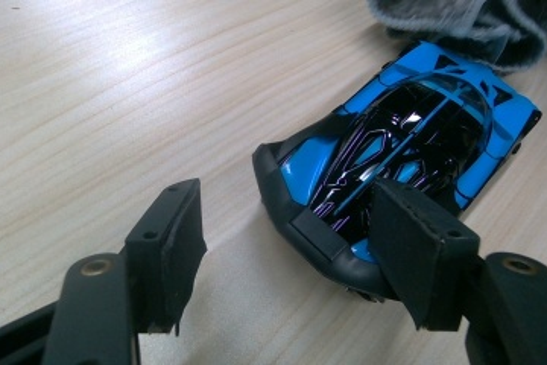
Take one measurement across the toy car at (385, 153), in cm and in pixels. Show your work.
Real span ≈ 6.0 cm
Edge pixels: (334, 111), (458, 214)
Span in the image = √((458 - 334)² + (214 - 111)²) = 161 px
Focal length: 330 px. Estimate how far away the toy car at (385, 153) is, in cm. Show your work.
Depth = focal length · real span / span in the image = 330 · 6.0 / 161 = 12.3 cm
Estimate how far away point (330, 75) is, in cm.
18.6
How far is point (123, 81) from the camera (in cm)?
17.5
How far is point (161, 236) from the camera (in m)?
0.072
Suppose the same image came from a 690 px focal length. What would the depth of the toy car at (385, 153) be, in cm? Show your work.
Depth = focal length · real span / span in the image = 690 · 6.0 / 161 = 25.7 cm
